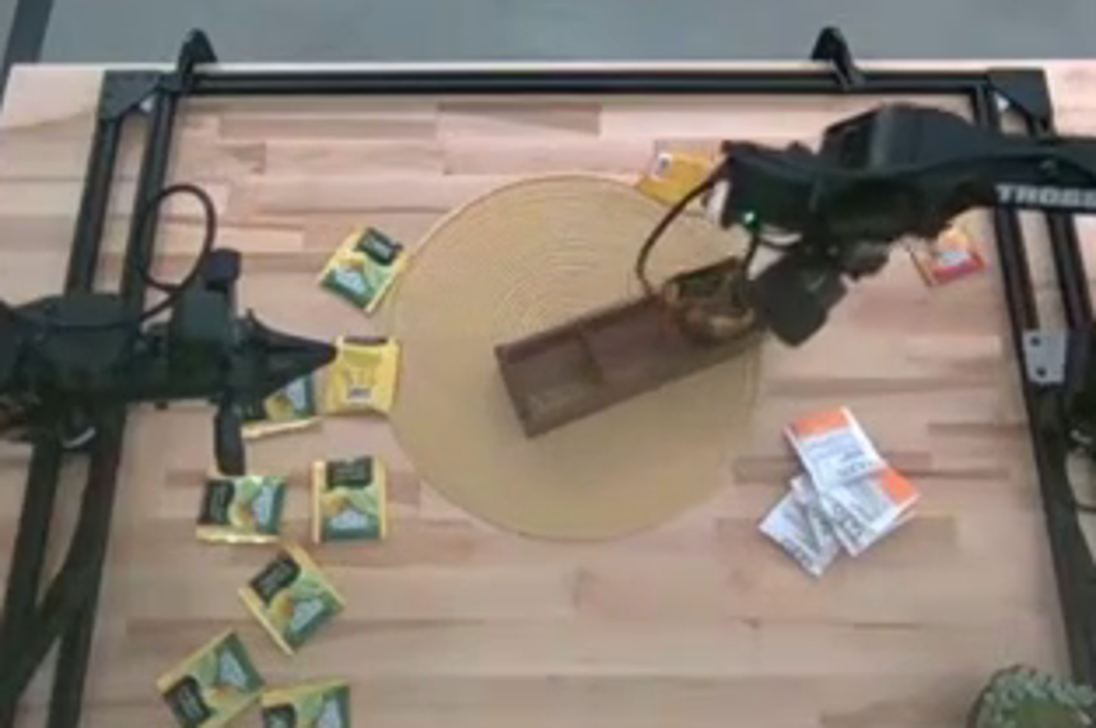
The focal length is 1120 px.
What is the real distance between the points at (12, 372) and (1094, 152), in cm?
77.6
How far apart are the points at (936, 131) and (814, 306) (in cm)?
20.5
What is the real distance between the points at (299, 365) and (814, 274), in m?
0.423
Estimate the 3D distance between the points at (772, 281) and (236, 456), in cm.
43.6
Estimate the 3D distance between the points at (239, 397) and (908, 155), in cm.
53.8
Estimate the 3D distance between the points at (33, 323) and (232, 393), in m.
0.161
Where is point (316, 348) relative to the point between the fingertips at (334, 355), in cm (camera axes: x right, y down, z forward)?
-1.3, -0.7, -0.8
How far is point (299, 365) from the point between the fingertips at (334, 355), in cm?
3.3
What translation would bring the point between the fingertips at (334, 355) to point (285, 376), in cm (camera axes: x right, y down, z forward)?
-3.8, 1.6, -1.3
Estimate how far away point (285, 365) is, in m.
0.907
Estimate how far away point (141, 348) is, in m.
0.875
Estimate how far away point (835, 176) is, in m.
0.768
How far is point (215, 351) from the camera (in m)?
0.845
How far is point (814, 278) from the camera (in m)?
0.888
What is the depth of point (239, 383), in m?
0.882
